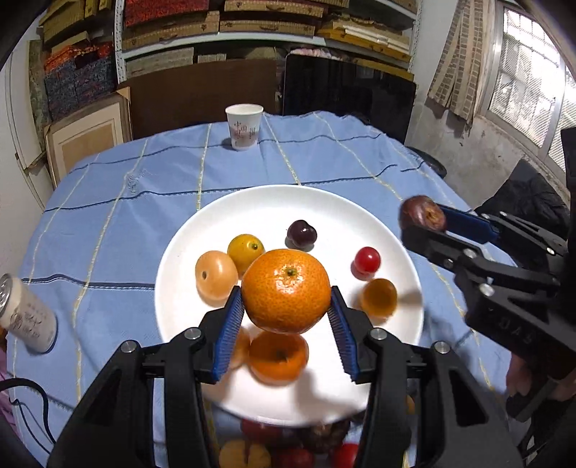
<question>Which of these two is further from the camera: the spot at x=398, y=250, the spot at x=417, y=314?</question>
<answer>the spot at x=398, y=250</answer>
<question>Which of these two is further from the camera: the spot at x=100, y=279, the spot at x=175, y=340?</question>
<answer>the spot at x=100, y=279</answer>
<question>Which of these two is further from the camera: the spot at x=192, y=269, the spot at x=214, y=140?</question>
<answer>the spot at x=214, y=140</answer>
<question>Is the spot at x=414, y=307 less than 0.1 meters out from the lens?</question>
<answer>no</answer>
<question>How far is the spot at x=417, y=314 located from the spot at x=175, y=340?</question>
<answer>approx. 0.201 meters</answer>
